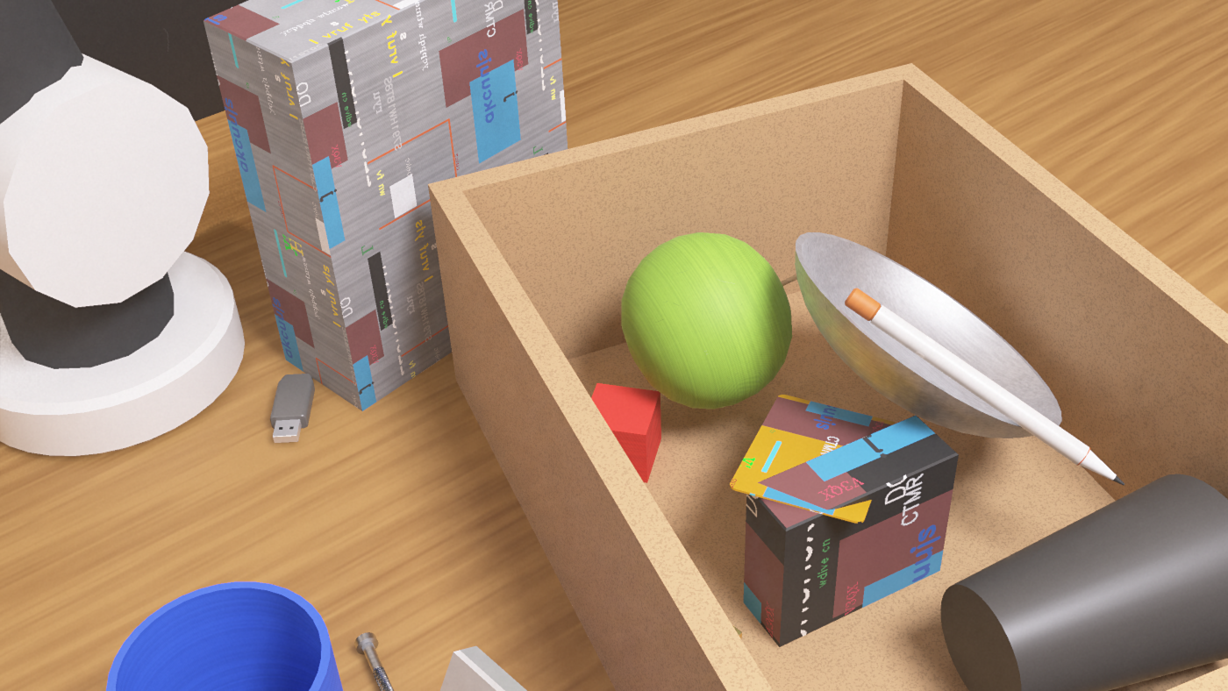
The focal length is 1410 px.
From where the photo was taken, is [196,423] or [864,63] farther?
[864,63]

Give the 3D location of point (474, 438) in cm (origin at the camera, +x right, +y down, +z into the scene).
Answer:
(-6.9, 4.6, 69.5)

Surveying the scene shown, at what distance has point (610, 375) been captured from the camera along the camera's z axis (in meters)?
0.723

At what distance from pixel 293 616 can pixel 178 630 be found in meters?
0.041

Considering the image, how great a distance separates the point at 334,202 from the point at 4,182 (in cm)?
13.8

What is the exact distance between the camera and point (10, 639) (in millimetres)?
607

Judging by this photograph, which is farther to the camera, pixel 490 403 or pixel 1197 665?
pixel 490 403

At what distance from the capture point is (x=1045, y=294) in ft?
2.124

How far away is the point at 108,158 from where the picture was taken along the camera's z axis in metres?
0.625

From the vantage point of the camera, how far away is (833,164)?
0.727 meters

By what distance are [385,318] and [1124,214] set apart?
0.434 m

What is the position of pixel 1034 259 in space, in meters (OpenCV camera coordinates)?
(0.194, -0.040, 0.648)

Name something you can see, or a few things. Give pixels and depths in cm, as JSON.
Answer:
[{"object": "pen", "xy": [977, 383], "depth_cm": 56.1}]

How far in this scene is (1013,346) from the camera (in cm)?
68.5

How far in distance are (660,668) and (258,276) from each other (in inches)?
16.22

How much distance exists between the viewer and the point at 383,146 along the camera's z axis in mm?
647

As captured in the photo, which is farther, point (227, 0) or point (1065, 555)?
point (227, 0)

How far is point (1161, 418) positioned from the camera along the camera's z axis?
1.947 ft
